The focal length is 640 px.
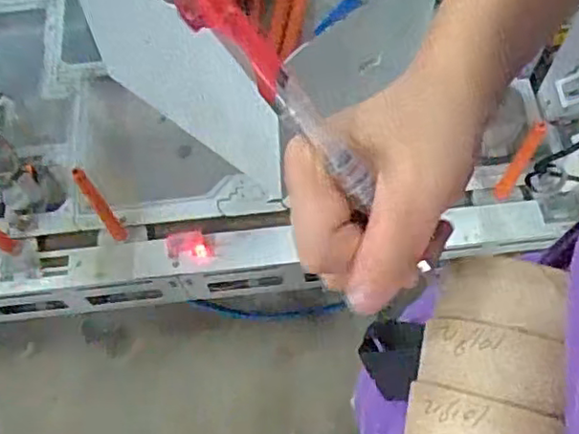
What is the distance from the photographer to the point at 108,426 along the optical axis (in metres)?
1.345

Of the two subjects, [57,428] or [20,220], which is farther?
[57,428]

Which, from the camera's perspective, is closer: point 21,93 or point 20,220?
point 20,220

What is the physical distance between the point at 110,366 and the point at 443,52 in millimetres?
1229

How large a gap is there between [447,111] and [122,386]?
123.9 cm

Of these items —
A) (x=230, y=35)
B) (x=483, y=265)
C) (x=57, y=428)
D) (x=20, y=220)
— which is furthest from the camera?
(x=57, y=428)

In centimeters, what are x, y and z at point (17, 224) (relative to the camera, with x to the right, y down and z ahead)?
(-45.6, 1.2, 107.6)

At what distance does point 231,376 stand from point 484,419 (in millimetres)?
1170

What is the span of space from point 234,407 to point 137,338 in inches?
9.98

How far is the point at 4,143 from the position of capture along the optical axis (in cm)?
119.2

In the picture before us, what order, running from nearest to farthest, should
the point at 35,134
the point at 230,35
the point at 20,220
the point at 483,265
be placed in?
the point at 230,35 < the point at 483,265 < the point at 20,220 < the point at 35,134

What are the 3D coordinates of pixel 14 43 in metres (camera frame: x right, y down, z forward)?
(-0.599, -0.378, 1.411)

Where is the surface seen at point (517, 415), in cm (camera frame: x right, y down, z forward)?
(8.5, 7.4, 23.7)

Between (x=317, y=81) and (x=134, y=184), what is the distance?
2.200ft

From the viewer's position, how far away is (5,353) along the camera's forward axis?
56.51 inches

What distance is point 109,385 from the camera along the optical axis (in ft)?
4.424

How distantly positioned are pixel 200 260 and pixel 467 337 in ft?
2.622

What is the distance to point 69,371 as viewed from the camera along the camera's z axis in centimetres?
144.2

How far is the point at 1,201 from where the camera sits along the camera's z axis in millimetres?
1064

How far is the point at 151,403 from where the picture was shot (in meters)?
1.347

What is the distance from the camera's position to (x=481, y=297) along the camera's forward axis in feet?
0.846

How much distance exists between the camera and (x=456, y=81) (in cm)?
25.9

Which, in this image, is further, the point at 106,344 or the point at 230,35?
the point at 106,344
